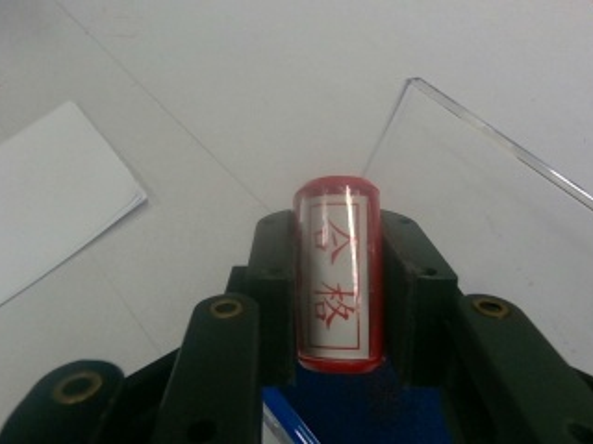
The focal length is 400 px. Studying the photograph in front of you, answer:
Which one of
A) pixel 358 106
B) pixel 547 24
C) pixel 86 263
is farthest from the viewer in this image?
pixel 547 24

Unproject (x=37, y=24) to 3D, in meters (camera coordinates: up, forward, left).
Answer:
(0.162, 0.328, 0.212)

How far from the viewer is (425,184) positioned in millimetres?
235

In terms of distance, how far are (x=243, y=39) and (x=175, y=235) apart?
16.8 cm

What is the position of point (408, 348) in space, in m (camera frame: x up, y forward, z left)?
(-0.024, 0.077, -0.021)

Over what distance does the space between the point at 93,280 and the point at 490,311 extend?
207 millimetres

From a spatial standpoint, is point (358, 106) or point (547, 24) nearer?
point (358, 106)

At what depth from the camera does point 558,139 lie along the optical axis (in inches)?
9.67

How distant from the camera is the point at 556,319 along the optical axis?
0.20 m

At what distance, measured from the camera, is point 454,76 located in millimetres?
275

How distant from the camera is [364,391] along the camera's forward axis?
6.76 inches

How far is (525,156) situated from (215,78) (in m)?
0.21

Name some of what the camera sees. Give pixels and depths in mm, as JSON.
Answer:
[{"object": "stamp", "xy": [336, 272], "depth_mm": 88}]

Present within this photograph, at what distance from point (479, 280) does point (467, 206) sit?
0.04m

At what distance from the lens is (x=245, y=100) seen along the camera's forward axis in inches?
10.81

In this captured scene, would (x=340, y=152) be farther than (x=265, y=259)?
Yes

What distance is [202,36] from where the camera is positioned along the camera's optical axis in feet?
1.02

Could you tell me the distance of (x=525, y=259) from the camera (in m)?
0.21
